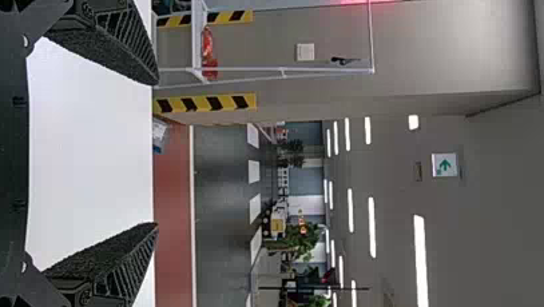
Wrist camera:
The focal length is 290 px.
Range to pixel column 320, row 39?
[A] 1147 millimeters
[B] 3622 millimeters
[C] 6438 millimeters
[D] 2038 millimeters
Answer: D
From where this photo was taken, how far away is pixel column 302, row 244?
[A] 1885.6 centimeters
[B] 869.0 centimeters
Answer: B
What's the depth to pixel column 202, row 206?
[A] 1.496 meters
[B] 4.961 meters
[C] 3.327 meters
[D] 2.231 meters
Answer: C
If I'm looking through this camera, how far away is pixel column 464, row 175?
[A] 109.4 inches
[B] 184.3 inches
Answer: A
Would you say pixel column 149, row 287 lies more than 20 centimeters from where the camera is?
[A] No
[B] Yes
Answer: B
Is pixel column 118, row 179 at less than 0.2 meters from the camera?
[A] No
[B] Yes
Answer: A
